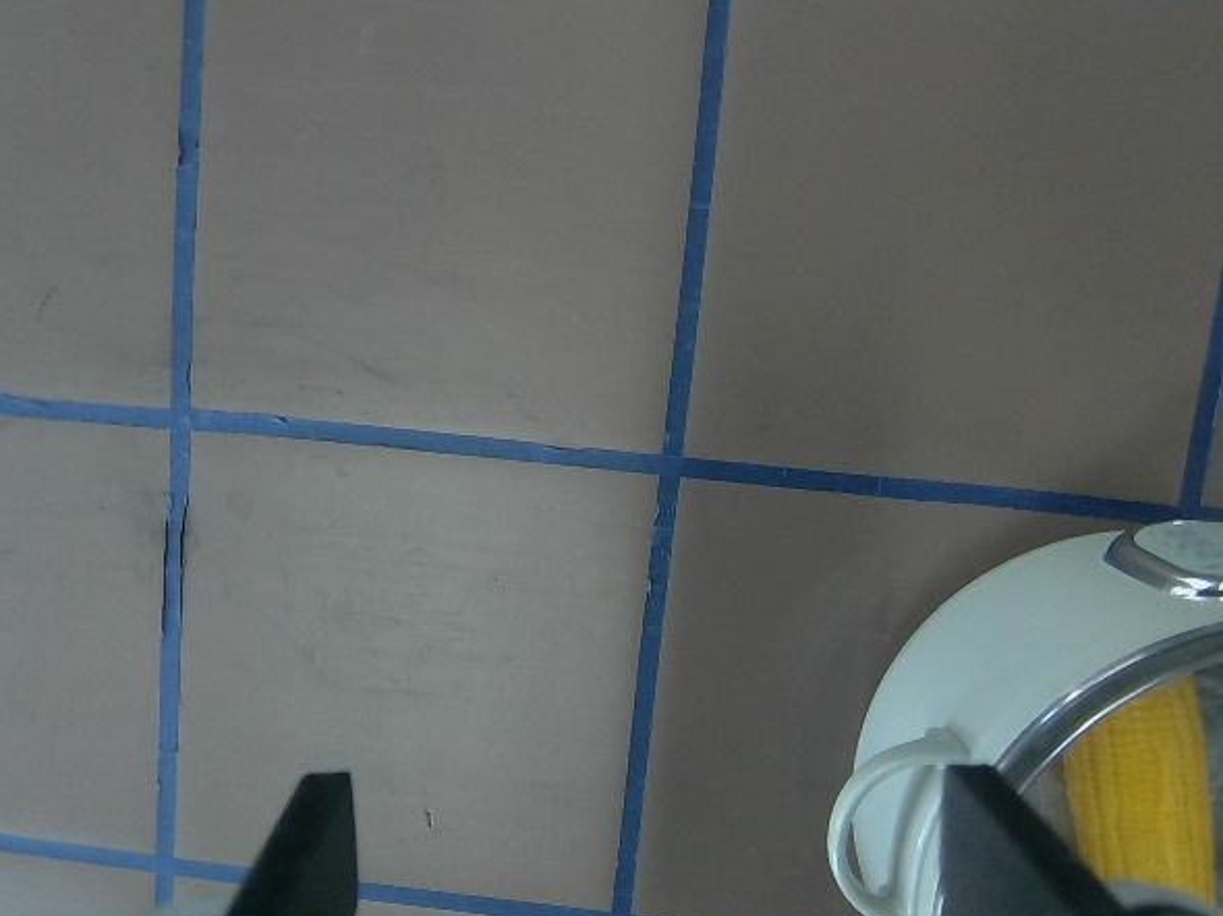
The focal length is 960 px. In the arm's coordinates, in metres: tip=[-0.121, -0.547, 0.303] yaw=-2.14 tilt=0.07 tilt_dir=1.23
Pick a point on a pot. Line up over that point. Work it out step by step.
Pot: at (977, 670)
Where the gripper would land: (637, 489)
Gap right in the picture ≈ 0.130 m
Gap up in the picture ≈ -0.056 m
Picture right, in the arm's axes = (cos(yaw), sin(yaw)) = (cos(-2.14), sin(-2.14)) = (-0.539, -0.842)
Picture up, in the arm's axes = (-sin(yaw), cos(yaw)) = (0.842, -0.539)
Move = gap right · picture right + gap up · picture up = 0.130 · (-0.539, -0.842) + (-0.056) · (0.842, -0.539) = (-0.117, -0.079) m
Goal = tip + move = (-0.121, -0.547) + (-0.117, -0.079) = (-0.238, -0.626) m
Length of the move = √((-0.117)² + (-0.079)²) = 0.141 m
Already lined up (within 0.02 m)? 0.141 ≥ 0.02, so no
